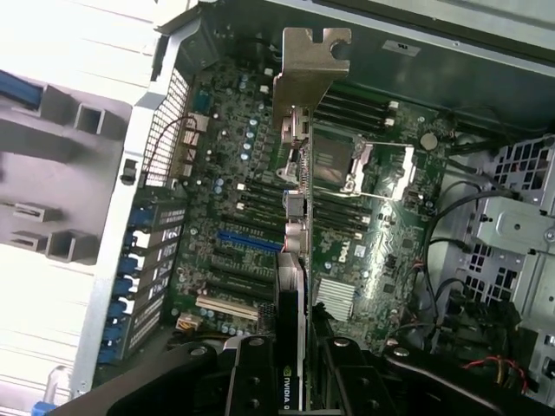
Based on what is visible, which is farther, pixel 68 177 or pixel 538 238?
pixel 68 177

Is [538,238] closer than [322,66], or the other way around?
[322,66]

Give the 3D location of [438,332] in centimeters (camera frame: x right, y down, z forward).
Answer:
(17.8, 13.3, 37.4)

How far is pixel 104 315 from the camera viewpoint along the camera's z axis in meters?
0.26

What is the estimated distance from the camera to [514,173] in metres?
0.38

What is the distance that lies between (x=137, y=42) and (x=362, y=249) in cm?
37.4

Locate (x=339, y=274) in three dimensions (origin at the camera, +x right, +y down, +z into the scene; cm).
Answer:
(7.5, 7.5, 40.8)

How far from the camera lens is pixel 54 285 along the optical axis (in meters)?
0.43

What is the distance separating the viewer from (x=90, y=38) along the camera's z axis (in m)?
0.42

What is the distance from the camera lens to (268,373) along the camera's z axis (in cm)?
9.0

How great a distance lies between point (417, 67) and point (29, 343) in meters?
0.55

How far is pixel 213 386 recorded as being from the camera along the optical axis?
0.324ft

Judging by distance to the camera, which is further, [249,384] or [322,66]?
[322,66]

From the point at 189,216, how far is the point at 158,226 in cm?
9.6

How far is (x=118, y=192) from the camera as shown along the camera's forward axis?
0.837 ft

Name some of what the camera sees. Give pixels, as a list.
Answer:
- gpu (295,252)

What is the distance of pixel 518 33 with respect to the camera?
253 millimetres

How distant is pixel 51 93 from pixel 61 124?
4.0cm
